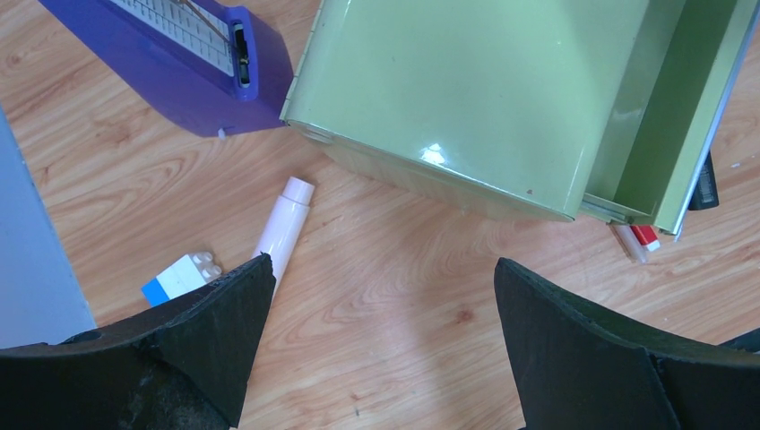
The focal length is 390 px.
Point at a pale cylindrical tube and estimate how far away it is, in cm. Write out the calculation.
Location: (280, 233)
Endpoints: (266, 227), (296, 239)
Span in pixels = √((296 − 266)² + (239 − 227)²) = 32 px
True span ≈ 3.0 cm
Distance from the camera = focal length × true span ÷ span in pixels = 390 × 3.0 ÷ 32 = 36.6 cm
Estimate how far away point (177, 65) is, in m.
0.26
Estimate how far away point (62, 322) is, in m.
0.39
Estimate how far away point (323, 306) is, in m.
0.38
